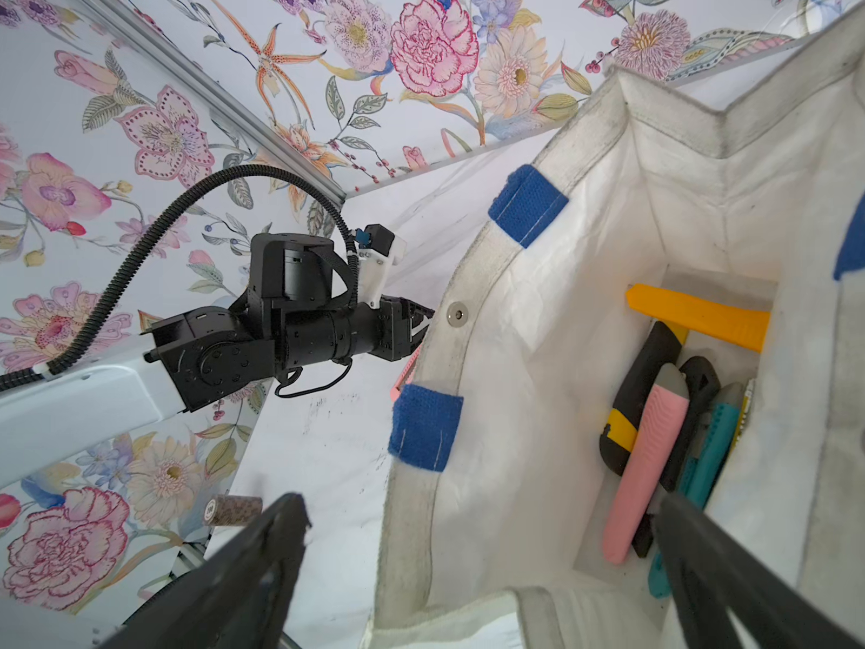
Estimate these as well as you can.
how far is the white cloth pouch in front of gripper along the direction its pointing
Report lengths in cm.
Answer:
9.9 cm
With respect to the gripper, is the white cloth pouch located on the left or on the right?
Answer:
right
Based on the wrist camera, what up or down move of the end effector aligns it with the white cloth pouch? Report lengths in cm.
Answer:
5.6 cm up
